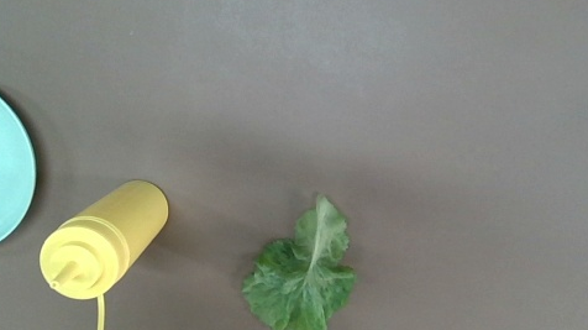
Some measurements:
Prompt: To slide the yellow squeeze bottle at (90, 252) away from the centre of the photo, which side of it should you push on, left or right?
Response: Right

Prompt: Suppose someone insists the yellow squeeze bottle at (90, 252) is not farther from the camera than the green lettuce leaf at (295, 287). Are they right or wrong?
Response: Right

Prompt: Suppose someone mistakenly exchanged the positions of the yellow squeeze bottle at (90, 252) and the green lettuce leaf at (295, 287). Would the green lettuce leaf at (295, 287) end up on the left or right of the yellow squeeze bottle at (90, 252) from this camera's view?
Response: Left

